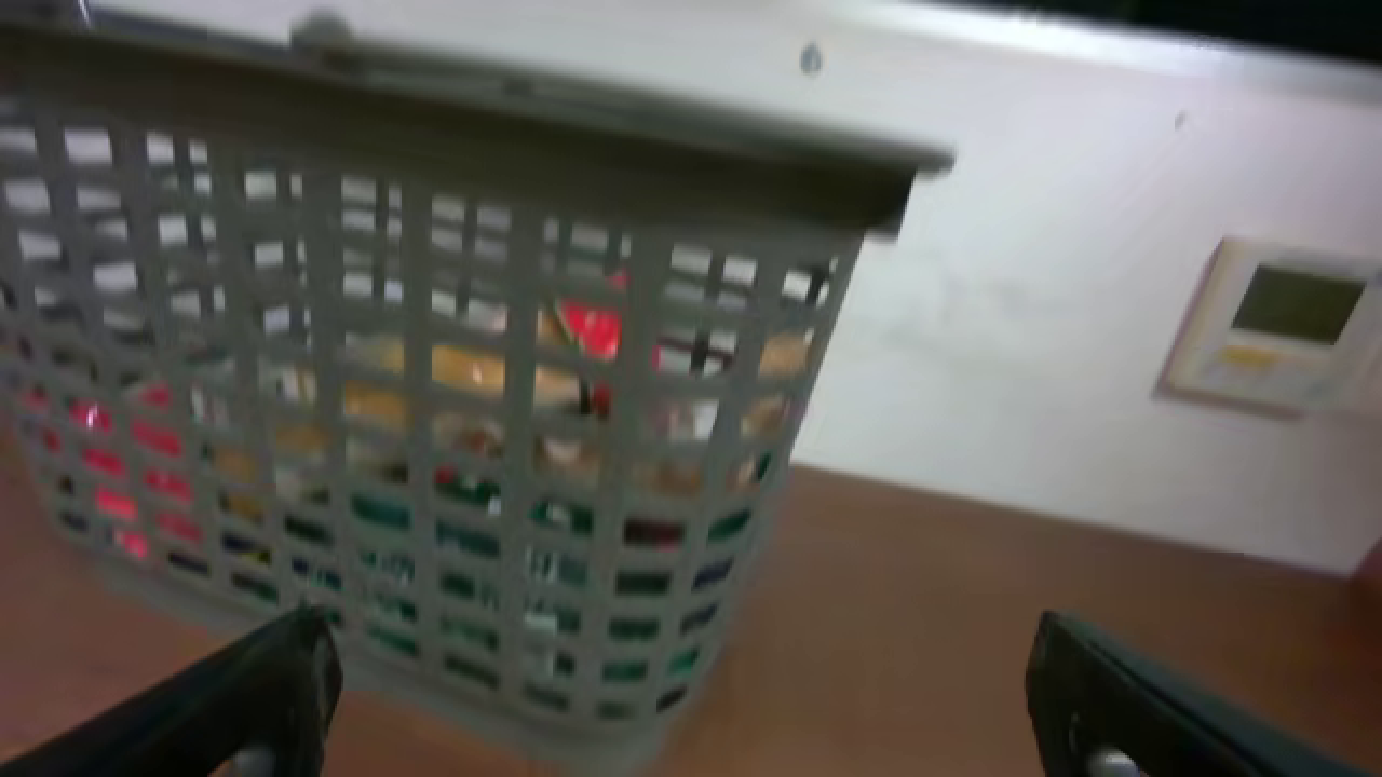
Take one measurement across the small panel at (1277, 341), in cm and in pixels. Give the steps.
Actual size ≈ 12.9 cm
Opposite edges: (1268, 407), (1292, 246)
Size in the image = √((1292 − 1268)² + (407 − 246)²) = 163 px
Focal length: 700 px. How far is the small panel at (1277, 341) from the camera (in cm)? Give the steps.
Depth = focal length × actual size / size in the image = 700 × 12.9 / 163 = 55.4 cm
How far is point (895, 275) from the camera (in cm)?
57.6
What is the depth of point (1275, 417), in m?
0.570
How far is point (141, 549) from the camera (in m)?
0.318
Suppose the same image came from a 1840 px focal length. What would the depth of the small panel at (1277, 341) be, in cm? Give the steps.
Depth = focal length × actual size / size in the image = 1840 × 12.9 / 163 = 145.6 cm
